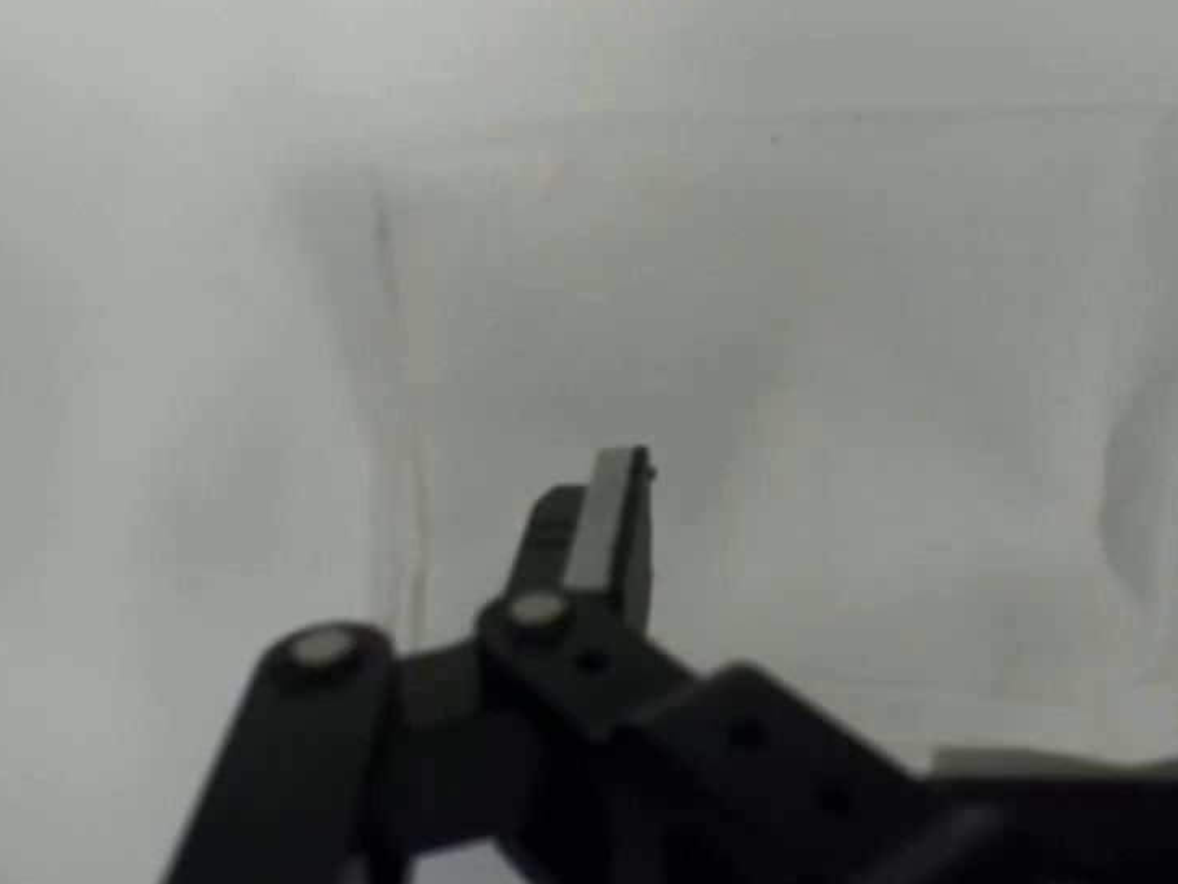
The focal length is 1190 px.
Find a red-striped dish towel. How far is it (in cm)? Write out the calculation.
Pixel: (984, 346)
Opposite edges: (1080, 114), (1093, 690)
Apparent span = √((1093 - 1080)² + (690 - 114)²) = 576 px
Real span ≈ 12.5 cm
Depth = focal length · real span / apparent span = 1190 · 12.5 / 576 = 25.8 cm
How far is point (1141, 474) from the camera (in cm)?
25.4
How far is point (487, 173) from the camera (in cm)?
25.5
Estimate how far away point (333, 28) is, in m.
0.26
